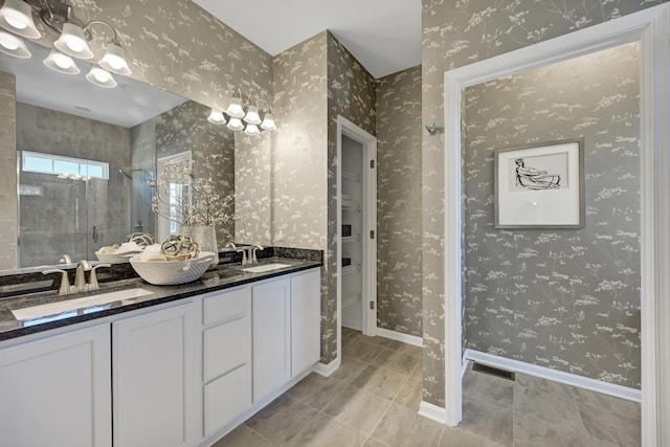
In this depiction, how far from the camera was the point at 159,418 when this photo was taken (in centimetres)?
118

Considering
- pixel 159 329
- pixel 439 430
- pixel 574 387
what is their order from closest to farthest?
1. pixel 159 329
2. pixel 439 430
3. pixel 574 387

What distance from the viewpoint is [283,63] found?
241 centimetres

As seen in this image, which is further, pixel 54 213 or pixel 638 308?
pixel 638 308

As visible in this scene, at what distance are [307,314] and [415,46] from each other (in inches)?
98.3

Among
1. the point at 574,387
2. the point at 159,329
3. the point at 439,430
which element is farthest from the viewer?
the point at 574,387

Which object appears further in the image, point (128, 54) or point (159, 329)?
point (128, 54)

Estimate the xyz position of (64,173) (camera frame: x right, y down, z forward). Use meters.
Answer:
(-1.45, -0.27, 1.38)

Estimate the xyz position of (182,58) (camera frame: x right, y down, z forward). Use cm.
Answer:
(-108, -118, 184)

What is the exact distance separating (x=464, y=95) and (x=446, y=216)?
4.66ft

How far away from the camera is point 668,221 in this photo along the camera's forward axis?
1.12 metres

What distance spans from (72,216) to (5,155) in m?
0.36

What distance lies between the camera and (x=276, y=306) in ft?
5.84

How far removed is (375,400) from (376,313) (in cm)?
110

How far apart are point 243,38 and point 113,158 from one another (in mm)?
1483

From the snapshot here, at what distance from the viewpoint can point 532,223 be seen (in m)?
2.09

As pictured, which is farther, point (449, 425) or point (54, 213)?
point (449, 425)

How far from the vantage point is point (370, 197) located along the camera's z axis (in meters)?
2.84

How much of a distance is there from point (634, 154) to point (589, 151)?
0.23 meters

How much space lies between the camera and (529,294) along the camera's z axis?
2123mm

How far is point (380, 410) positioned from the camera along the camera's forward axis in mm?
1736

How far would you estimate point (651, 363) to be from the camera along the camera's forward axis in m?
1.17

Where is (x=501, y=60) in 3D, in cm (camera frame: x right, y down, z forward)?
(92, -90, 142)
